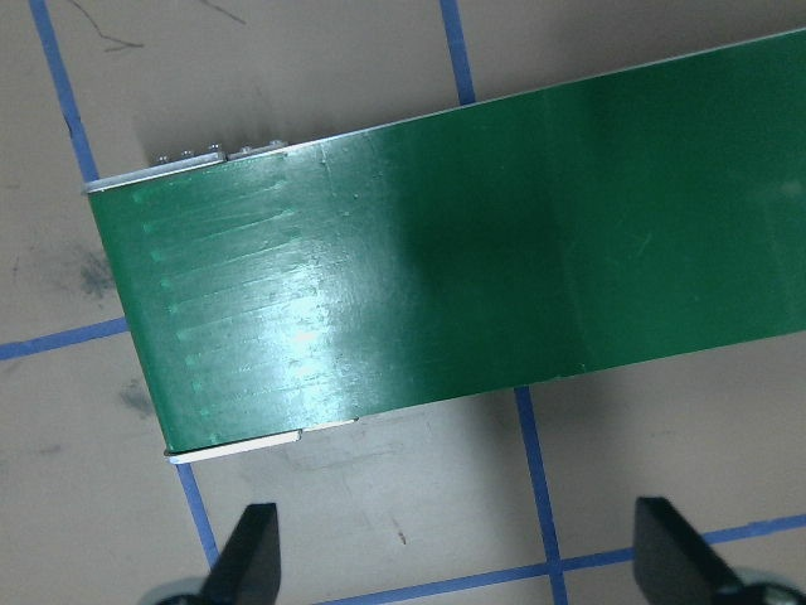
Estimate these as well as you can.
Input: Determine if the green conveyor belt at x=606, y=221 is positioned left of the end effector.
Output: No.
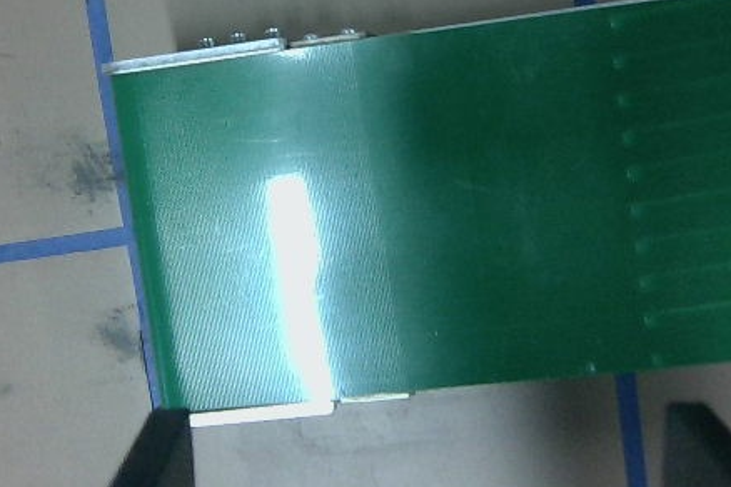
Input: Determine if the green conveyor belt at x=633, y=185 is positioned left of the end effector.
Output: No.
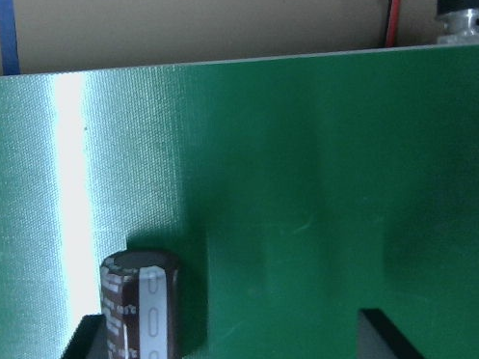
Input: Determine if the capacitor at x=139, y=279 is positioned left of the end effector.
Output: Yes.
